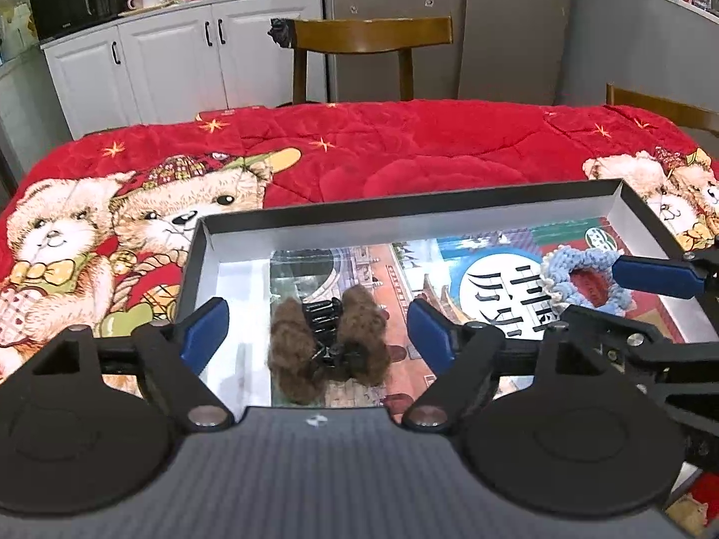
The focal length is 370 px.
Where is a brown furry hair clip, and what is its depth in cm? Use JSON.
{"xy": [320, 341], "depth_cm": 15.1}
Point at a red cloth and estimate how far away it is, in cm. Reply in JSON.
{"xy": [389, 148], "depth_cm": 34.0}
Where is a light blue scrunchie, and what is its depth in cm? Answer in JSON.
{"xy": [564, 258], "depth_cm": 19.4}
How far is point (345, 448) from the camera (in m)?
0.051
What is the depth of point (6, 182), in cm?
124.2
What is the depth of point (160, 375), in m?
0.071
